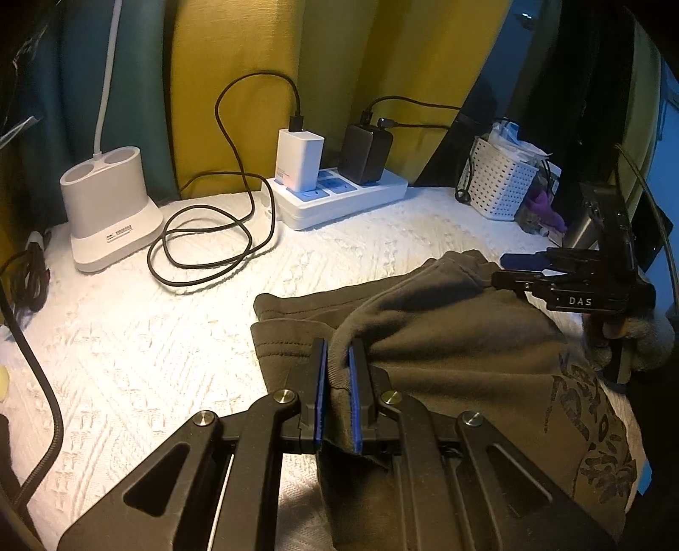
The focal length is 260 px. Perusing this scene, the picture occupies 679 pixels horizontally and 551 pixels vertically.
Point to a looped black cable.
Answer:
(203,246)

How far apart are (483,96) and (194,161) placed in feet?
1.43

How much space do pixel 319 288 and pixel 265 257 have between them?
53 millimetres

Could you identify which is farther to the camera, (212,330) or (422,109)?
(422,109)

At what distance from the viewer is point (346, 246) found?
242 millimetres

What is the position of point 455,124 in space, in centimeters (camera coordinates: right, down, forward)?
(17.6, -23.1, 30.8)

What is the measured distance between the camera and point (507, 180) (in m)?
0.32

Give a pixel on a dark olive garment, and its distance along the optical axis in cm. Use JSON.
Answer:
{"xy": [445, 338], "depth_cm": 15.3}

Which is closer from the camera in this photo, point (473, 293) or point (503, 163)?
point (473, 293)

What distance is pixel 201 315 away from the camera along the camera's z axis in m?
0.16

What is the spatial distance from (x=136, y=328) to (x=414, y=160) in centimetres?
39.1

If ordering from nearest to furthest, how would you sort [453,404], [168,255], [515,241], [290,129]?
[453,404] < [168,255] < [290,129] < [515,241]

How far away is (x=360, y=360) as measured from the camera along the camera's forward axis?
0.336 ft

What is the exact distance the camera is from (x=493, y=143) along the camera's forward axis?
1.012 ft

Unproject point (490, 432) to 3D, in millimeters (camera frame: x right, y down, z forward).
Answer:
(46, 46, 58)

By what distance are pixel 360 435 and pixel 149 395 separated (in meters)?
0.12

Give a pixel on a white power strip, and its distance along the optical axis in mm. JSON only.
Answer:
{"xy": [340, 199], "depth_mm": 259}

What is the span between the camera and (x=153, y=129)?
17.6 centimetres

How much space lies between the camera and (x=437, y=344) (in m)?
0.15

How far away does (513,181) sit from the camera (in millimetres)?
320
